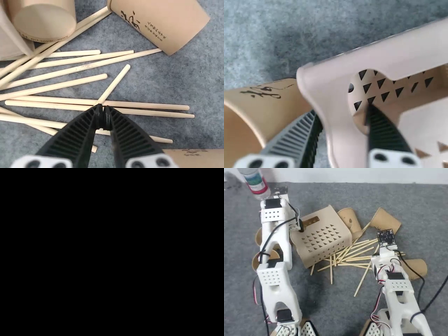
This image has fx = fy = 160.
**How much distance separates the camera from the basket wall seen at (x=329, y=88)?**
Roughly 9.9 cm.

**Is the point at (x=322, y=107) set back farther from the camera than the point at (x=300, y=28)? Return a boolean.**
False

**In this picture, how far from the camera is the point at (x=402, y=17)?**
Roughly 12.8 cm.

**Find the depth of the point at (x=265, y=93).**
Roughly 10.9 cm.

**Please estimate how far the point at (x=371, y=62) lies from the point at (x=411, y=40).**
Roughly 2.6 cm.

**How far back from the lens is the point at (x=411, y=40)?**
Roughly 9.4 cm.

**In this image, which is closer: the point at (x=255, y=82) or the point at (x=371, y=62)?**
The point at (x=371, y=62).

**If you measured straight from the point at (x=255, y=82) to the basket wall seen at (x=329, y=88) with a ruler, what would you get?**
Roughly 8.6 cm.

